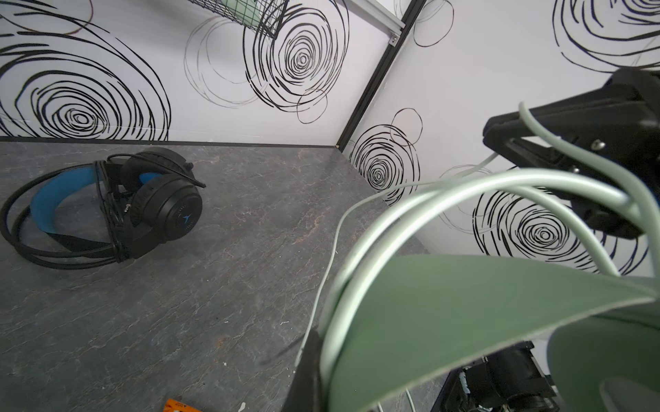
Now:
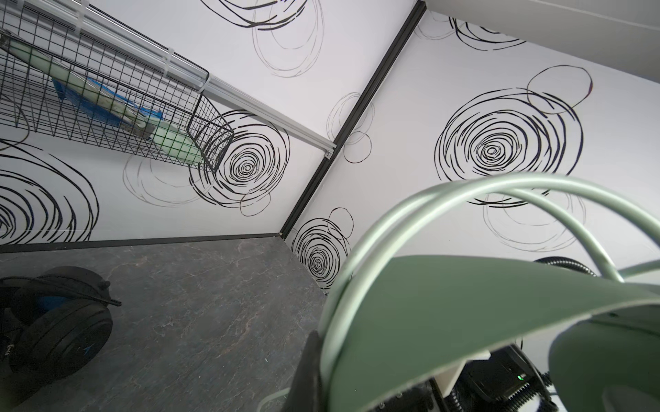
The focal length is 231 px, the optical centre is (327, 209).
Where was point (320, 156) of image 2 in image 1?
[383, 43]
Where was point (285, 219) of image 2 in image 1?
[342, 129]
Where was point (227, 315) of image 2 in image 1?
[296, 211]
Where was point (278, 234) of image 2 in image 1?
[335, 146]
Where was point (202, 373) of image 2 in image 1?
[282, 254]
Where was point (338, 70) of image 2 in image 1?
out of view
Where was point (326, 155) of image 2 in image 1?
[391, 40]
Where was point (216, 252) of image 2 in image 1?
[279, 158]
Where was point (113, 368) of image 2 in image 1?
[209, 240]
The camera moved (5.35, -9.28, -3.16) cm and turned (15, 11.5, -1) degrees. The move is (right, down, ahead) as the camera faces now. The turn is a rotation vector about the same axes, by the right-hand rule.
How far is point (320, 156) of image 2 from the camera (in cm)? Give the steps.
Same point in image 1: (383, 43)
Lens distortion: small, but non-square pixels can throw off triangulation
Depth ≈ 91.5 cm
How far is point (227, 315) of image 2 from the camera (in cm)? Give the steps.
Same point in image 1: (296, 211)
Lens distortion: small, but non-square pixels can throw off triangulation
Depth ≈ 56.6 cm
